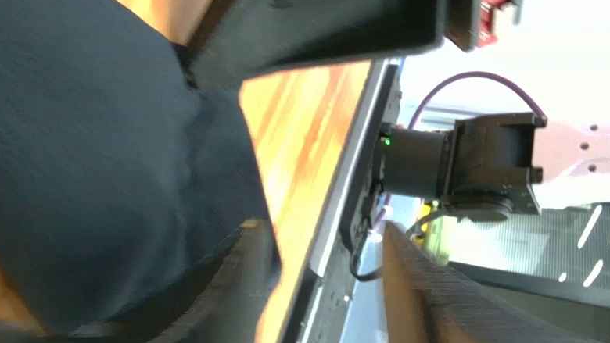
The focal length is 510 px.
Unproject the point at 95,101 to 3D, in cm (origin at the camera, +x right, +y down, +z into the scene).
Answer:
(-5.3, -1.8, 13.1)

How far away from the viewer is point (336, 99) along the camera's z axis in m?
0.353

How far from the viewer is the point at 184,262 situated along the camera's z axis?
179 mm

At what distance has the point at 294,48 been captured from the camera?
16.1cm

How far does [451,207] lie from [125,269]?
1.098 ft

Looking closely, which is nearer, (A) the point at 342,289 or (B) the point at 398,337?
(B) the point at 398,337

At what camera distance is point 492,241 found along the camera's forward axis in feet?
14.553

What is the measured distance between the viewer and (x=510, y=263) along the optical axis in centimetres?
430.8

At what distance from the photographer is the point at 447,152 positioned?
44.1cm

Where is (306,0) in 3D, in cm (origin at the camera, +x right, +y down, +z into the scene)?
(0.0, -5.0, 14.7)

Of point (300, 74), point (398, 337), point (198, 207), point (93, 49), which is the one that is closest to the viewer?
point (398, 337)

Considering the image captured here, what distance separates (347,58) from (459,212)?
0.981 feet

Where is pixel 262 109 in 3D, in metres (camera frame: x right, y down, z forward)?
(-0.019, -0.028, 0.234)

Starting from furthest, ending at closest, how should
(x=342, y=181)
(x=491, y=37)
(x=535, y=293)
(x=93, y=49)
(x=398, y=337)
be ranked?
(x=535, y=293) > (x=342, y=181) > (x=491, y=37) > (x=93, y=49) > (x=398, y=337)

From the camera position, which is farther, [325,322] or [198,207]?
[325,322]

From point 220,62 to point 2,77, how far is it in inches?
2.51

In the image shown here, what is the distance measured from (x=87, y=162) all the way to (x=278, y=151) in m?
0.137

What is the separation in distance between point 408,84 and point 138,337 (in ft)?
2.151

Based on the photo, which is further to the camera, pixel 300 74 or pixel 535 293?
pixel 535 293

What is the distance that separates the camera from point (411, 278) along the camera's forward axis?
99 millimetres

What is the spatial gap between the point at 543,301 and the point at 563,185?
14.046 ft

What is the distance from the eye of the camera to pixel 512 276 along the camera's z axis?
4250 mm

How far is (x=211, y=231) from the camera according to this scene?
195 millimetres
